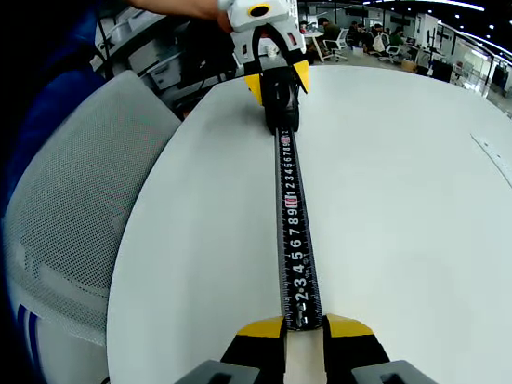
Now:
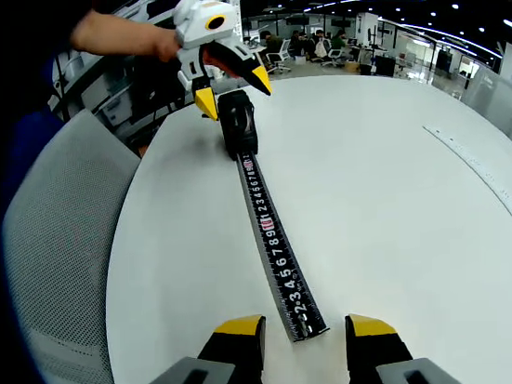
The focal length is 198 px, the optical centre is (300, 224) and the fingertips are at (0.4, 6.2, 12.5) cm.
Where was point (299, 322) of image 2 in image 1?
[296, 311]
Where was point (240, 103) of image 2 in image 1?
[284, 79]
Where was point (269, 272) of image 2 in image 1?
[280, 252]
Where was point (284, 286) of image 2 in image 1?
[292, 269]
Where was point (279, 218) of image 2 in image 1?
[304, 198]
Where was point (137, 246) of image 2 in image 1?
[162, 203]
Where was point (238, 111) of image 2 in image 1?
[281, 85]
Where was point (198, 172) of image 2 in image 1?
[237, 141]
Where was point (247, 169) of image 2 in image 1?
[283, 145]
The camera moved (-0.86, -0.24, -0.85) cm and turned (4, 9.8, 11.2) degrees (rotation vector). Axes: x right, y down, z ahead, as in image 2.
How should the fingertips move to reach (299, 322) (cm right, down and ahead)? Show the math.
Same point in image 1: (296, 311)
Lens distortion: too large to triangulate
Depth by eye ≈ 12.0 cm
Right of the camera ≈ -0.1 cm
Down from the camera ≈ 6.5 cm
Offset = (right, down, depth) - fingertips = (-0.1, 6.5, 12.0) - (0.4, 6.2, 12.5) = (-0.5, 0.3, -0.5) cm
If I closed now, would that point be between the fingertips? yes
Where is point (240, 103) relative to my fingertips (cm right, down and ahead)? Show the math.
Same point in image 1: (284, 79)
Lens distortion: too large to triangulate
Depth by eye ≈ 21.1 cm
Right of the camera ≈ -7.8 cm
Down from the camera ≈ -15.5 cm
Offset = (right, down, depth) - fingertips = (-7.8, -15.5, 21.1) - (0.4, 6.2, 12.5) = (-8.2, -21.7, 8.6) cm
If I closed now, would that point be between the fingertips? no
